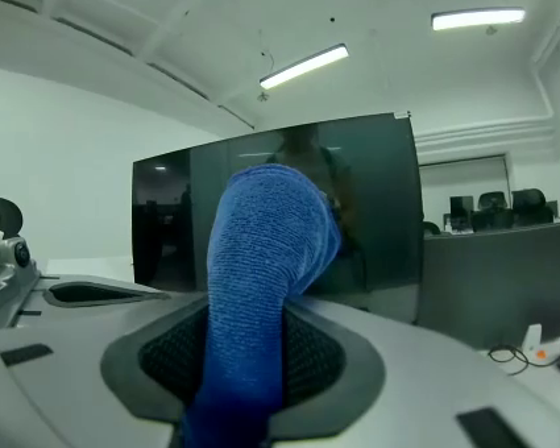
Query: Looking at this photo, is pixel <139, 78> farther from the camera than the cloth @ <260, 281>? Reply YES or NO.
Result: YES
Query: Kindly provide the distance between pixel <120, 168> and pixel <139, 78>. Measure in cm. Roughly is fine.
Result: About 139 centimetres, straight-line.
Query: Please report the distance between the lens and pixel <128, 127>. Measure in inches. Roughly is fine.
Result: Depth: 73 inches.
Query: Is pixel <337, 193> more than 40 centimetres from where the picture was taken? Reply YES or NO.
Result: NO
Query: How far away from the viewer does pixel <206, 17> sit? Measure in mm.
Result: Around 1545 millimetres.
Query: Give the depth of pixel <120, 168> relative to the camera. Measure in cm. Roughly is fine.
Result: Close to 181 centimetres.
